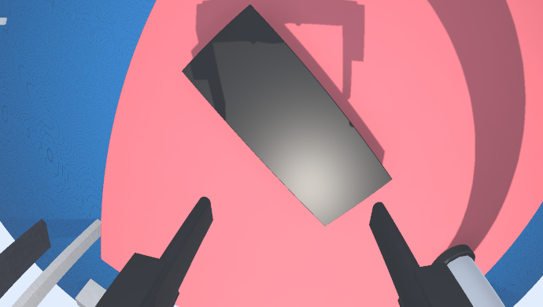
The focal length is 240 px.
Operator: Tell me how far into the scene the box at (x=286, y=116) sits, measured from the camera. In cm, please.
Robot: 21.3 centimetres.
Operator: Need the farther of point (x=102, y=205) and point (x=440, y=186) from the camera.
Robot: Point (x=102, y=205).
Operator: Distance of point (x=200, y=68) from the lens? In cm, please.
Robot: 20.5 centimetres.
